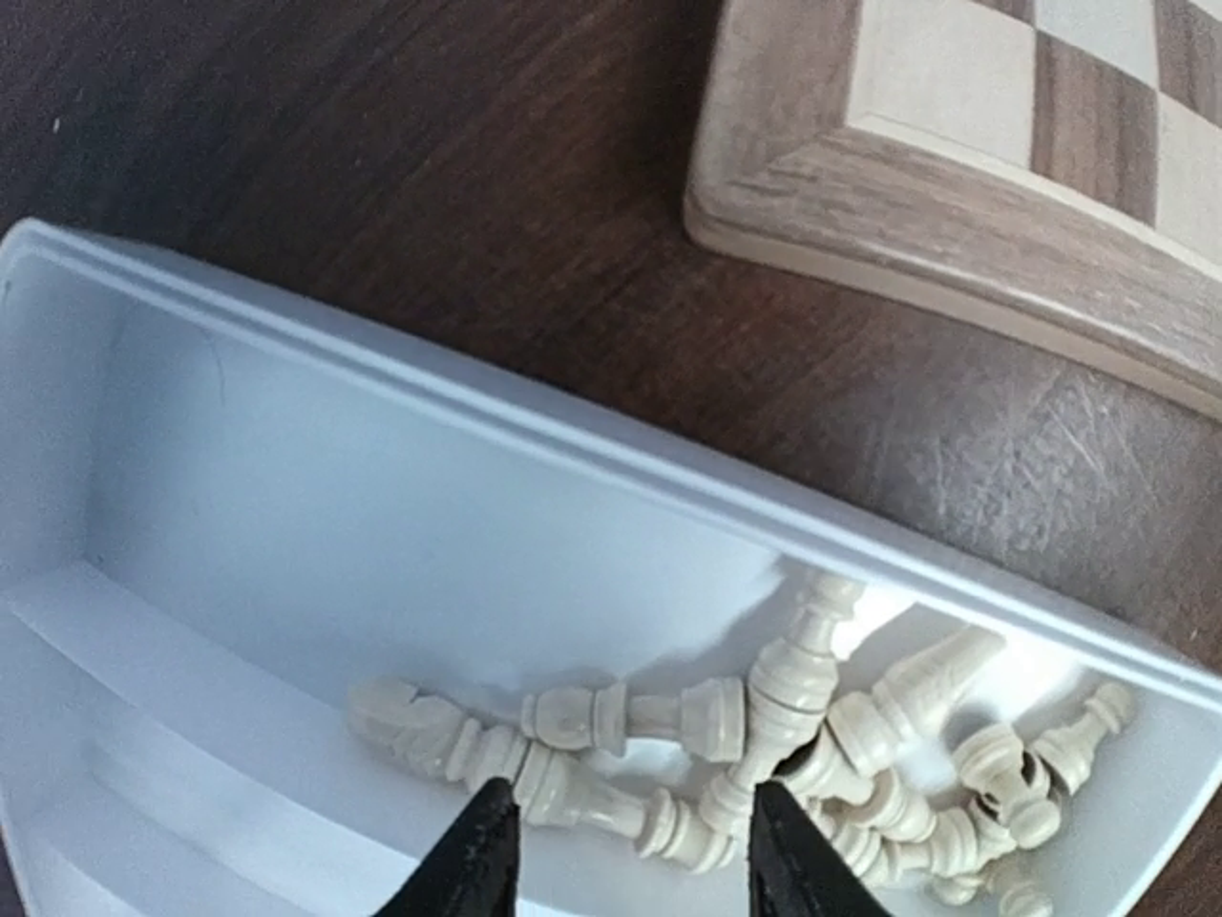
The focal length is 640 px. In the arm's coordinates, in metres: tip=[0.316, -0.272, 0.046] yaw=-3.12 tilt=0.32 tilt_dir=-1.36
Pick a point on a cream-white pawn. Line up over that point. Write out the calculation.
Cream-white pawn: pixel (566, 717)
Spot straight below the gripper: (643, 734)
Error right in the picture ≈ -0.016 m
Error up in the picture ≈ 0.002 m
Picture right, in the arm's axes = (cos(yaw), sin(yaw)) = (cos(-3.12), sin(-3.12)) = (-1.000, -0.022)
Picture up, in the arm's axes = (-sin(yaw), cos(yaw)) = (0.022, -1.000)
Move = error right × picture right + error up × picture up = -0.016 × (-1.000, -0.022) + 0.002 × (0.022, -1.000) = (0.016, -0.002) m
Goal = tip + move = (0.316, -0.272) + (0.016, -0.002) = (0.332, -0.274) m
Length of the move = √(0.016² + (-0.002)²) = 0.016 m
Lined up to begin with (within 0.02 m)? 0.016 < 0.02, so yes
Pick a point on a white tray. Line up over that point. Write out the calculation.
White tray: pixel (273, 501)
Spot straight below the gripper: (643, 734)
Error right in the picture ≈ -0.079 m
Error up in the picture ≈ 0.044 m
Picture right, in the arm's axes = (cos(yaw), sin(yaw)) = (cos(-3.12), sin(-3.12)) = (-1.000, -0.022)
Picture up, in the arm's axes = (-sin(yaw), cos(yaw)) = (0.022, -1.000)
Move = error right × picture right + error up × picture up = -0.079 × (-1.000, -0.022) + 0.044 × (0.022, -1.000) = (0.080, -0.042) m
Goal = tip + move = (0.316, -0.272) + (0.080, -0.042) = (0.396, -0.314) m
Length of the move = √(0.080² + (-0.042)²) = 0.090 m
Lined up to begin with (within 0.02 m)? 0.090 ≥ 0.02, so no
